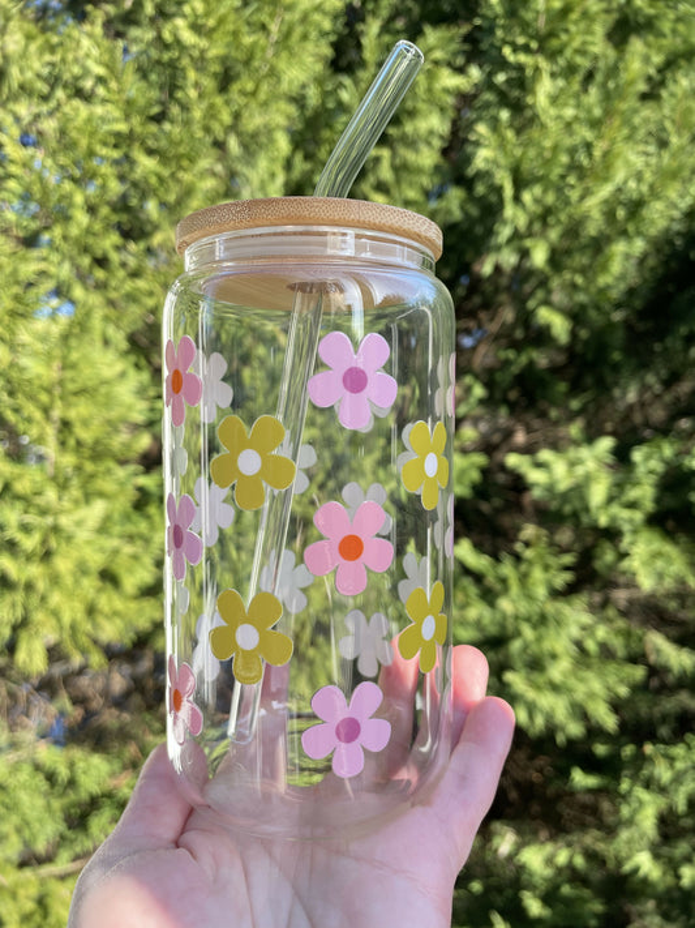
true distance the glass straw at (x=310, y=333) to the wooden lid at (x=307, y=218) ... 0.035 m
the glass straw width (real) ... 0.007 m
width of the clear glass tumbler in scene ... 0.076 m
